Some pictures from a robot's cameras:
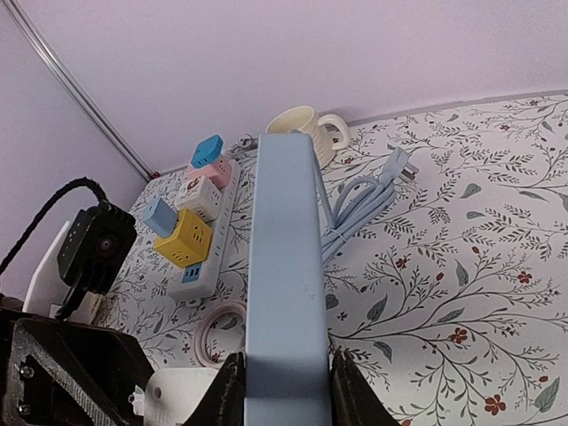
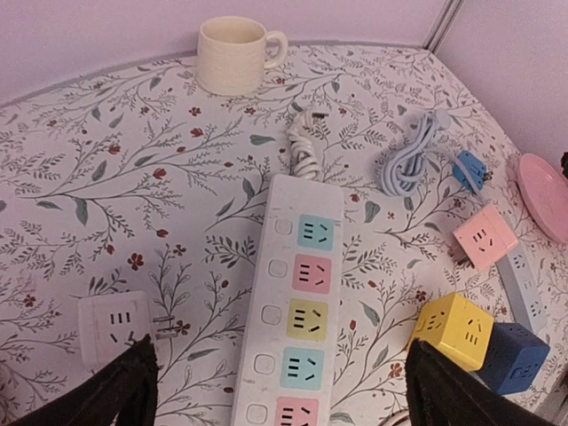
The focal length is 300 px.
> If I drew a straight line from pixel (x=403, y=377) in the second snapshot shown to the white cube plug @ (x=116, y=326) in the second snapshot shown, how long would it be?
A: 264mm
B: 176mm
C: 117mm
A
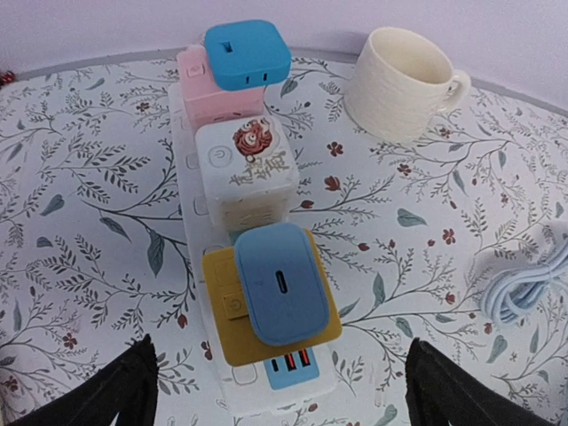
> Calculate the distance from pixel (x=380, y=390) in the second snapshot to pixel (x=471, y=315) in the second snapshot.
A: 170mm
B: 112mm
B
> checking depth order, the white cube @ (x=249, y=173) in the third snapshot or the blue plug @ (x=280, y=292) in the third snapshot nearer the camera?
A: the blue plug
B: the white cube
A
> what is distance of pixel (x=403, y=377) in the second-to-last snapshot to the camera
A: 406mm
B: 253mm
B
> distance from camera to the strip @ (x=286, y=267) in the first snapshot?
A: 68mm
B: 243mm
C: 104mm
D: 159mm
C
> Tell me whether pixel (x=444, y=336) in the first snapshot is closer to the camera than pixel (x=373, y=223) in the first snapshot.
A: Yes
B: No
A
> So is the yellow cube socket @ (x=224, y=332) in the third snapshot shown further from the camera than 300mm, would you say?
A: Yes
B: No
B
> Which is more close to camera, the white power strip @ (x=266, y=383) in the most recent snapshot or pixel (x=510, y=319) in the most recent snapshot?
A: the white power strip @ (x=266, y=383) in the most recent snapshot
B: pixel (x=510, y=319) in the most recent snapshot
A
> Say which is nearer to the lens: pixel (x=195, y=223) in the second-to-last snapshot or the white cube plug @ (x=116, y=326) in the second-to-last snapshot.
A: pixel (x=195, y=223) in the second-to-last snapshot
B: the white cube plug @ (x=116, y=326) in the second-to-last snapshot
B
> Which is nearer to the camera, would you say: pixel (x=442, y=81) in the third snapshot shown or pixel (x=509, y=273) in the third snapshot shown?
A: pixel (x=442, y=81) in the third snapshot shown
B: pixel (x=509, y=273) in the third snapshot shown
B
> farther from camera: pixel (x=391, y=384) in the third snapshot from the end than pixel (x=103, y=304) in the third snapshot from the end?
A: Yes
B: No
B
